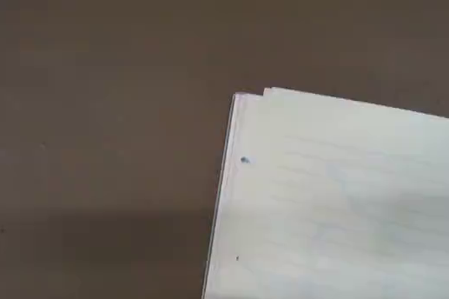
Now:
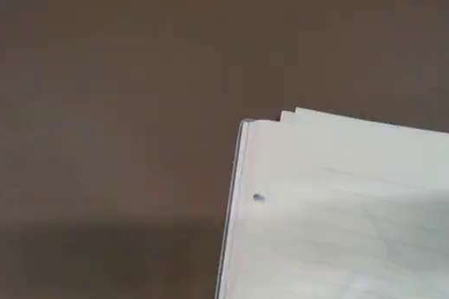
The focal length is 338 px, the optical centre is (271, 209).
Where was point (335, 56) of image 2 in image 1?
[312, 43]
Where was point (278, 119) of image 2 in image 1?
[262, 94]
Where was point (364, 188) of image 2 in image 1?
[332, 153]
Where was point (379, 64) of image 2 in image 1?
[347, 51]
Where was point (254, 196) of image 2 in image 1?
[242, 159]
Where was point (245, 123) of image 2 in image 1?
[237, 96]
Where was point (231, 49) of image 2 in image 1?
[225, 35]
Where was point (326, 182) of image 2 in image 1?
[301, 148]
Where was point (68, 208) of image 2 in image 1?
[87, 166]
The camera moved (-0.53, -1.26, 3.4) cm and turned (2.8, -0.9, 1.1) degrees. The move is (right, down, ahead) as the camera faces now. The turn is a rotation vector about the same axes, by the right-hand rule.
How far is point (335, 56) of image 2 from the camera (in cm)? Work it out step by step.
Match in image 1: (312, 43)
Lens distortion: small
Corrected for the turn = (312, 43) rotated by (-2.8, 0.9, -1.1) degrees = (313, 62)
Parallax in x = 313 − 335 = -22 px
Pixels from centre = 313 − 271 = 42 px
Depth = (focal length × move right − pixels from centre × move ahead) ÷ parallax = (338 × (-0.53) − 42 × 3.4) ÷ (-22) = (-179.14 − 142.8) ÷ (-22) = -321.94 ÷ (-22) = 14.6 cm
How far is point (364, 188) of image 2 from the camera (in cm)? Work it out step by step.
Match in image 1: (332, 153)
Lens distortion: small
Corrected for the turn = (332, 153) rotated by (-2.8, 0.9, -1.1) degrees = (336, 169)
Parallax in x = 336 − 364 = -28 px
Pixels from centre = 336 − 271 = 65 px
Depth = (focal length × move right − pixels from centre × move ahead) ÷ parallax = (338 × (-0.53) − 65 × 3.4) ÷ (-28) = (-179.14 − 221) ÷ (-28) = -400.14 ÷ (-28) = 14.3 cm
